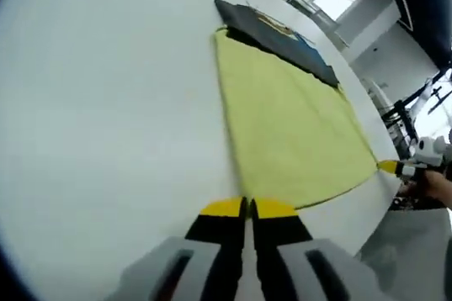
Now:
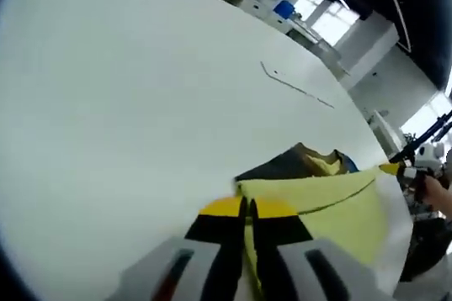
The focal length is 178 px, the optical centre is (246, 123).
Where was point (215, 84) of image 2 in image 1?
[211, 1]
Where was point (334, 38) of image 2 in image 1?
[336, 13]
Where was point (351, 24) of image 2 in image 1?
[353, 0]
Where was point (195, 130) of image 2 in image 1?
[196, 12]
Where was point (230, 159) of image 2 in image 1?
[216, 25]
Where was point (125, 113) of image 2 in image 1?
[157, 1]
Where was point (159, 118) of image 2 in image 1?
[176, 5]
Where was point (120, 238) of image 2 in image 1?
[145, 33]
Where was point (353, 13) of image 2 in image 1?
out of view
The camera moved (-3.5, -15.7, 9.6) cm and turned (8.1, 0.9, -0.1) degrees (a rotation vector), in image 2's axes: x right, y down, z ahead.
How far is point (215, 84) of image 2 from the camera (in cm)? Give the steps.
In image 1: (211, 1)
Lens distortion: too large to triangulate
Depth by eye ≈ 24.2 cm
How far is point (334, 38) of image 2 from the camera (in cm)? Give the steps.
In image 1: (336, 13)
Lens distortion: too large to triangulate
Depth by eye ≈ 471.9 cm
